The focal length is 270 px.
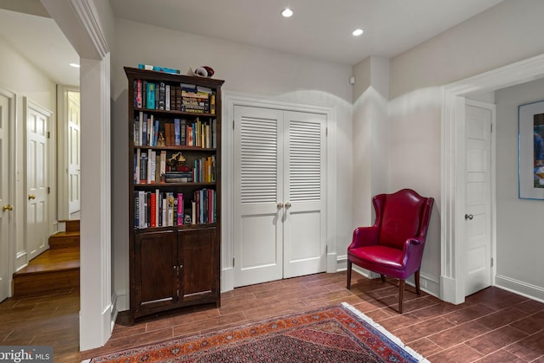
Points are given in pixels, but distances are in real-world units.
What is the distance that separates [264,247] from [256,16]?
2.46 m

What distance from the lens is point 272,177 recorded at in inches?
128

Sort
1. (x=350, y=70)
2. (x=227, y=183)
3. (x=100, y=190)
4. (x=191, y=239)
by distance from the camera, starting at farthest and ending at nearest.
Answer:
(x=350, y=70) > (x=227, y=183) > (x=191, y=239) > (x=100, y=190)

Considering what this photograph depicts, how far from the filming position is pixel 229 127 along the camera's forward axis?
3.02 m

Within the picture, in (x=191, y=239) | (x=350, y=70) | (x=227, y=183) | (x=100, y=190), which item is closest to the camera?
(x=100, y=190)

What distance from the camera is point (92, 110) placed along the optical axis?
2.01 m

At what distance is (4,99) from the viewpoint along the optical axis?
110 inches

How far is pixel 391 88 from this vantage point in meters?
3.48

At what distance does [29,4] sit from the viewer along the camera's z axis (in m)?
2.29

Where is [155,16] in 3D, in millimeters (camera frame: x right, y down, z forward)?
(-1114, -1572, 2570)

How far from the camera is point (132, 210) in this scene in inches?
90.4

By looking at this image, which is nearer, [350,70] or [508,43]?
[508,43]

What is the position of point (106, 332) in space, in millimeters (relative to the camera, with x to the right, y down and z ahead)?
(-1291, 1172, 2097)

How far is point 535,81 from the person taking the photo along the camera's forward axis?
289 cm

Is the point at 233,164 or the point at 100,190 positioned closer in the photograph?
the point at 100,190

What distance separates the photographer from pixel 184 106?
251 centimetres

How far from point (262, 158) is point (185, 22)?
159 centimetres

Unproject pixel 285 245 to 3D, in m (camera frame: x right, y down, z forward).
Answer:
(0.16, 0.79, 3.35)

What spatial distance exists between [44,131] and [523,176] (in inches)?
232

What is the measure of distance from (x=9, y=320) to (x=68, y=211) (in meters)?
2.01

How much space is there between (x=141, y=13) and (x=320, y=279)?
135 inches

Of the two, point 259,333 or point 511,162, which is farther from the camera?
point 511,162

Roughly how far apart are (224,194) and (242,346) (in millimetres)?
1496
